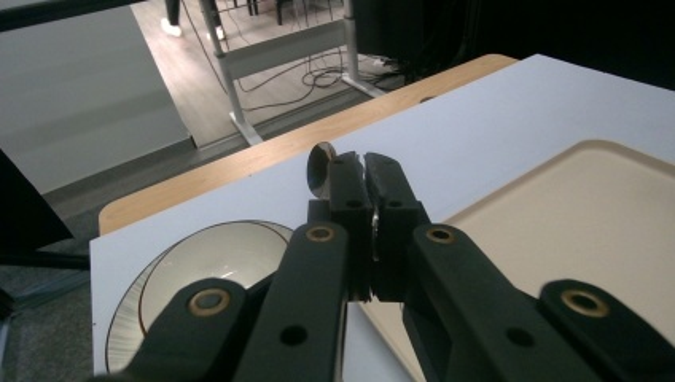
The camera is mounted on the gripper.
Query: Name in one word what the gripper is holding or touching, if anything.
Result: Spoon
Query: Can you tell if the point at (398, 279) is more than 4 cm away from the camera?
Result: Yes
Query: The point at (260, 45) closer than the point at (59, 81)?
Result: No
Query: Which is further into the scene, the point at (421, 70) or the bowl at (210, 266)?
Result: The point at (421, 70)
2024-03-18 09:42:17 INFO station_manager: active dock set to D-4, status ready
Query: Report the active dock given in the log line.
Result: The active dock is D-4.
Query: Could you check which is nearer to the camera, the point at (94, 206) or the point at (344, 185)?
Result: The point at (344, 185)
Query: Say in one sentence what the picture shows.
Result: The picture shows a black gripper holding a metal utensil above a white table, between a bowl on a plate and a beige tray.
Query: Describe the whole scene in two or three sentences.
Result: A dark gripper reaches over a white-topped table with a wooden edge, with a metal utensil between its fingers. A pale bowl with a dark rim sits on a plate to the left, and a beige tray lies to the right. Beyond the table are a grey metal frame, loose cables on the floor and part of a person's legs.
